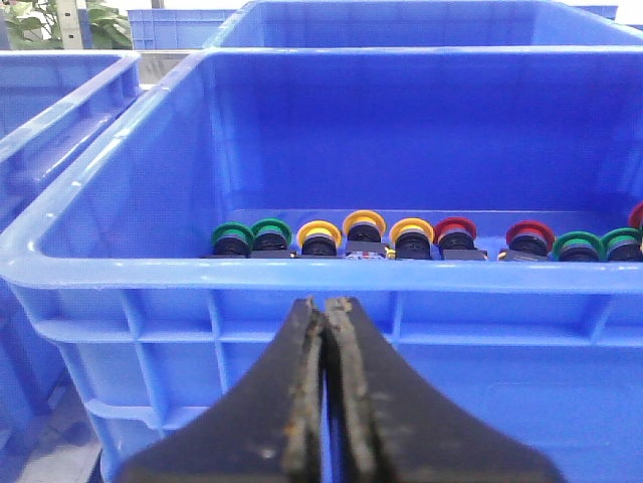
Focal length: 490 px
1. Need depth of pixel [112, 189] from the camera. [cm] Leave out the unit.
24.7
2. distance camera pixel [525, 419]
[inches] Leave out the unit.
8.1
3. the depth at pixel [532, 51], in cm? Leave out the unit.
42.4
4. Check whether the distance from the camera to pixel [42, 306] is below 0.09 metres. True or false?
false
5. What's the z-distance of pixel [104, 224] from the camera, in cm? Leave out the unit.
24.0
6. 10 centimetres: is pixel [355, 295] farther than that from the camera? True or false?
true
